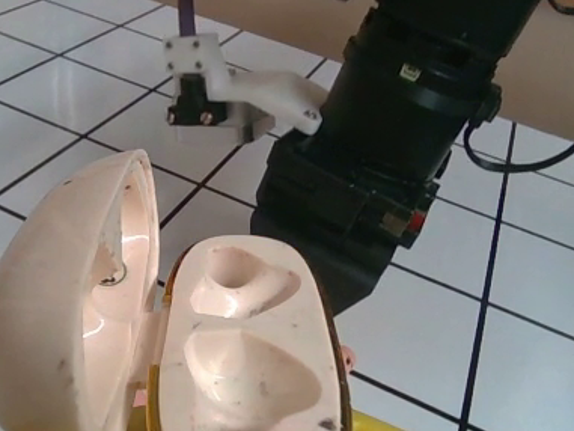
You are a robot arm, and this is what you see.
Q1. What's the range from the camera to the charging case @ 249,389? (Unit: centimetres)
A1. 7.2

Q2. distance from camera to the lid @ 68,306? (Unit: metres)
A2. 0.052

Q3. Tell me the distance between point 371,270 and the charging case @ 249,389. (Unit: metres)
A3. 0.182

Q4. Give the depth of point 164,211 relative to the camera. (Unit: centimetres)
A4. 38.4

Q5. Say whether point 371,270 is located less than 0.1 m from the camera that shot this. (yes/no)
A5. No.

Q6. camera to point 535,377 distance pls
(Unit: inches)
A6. 13.5

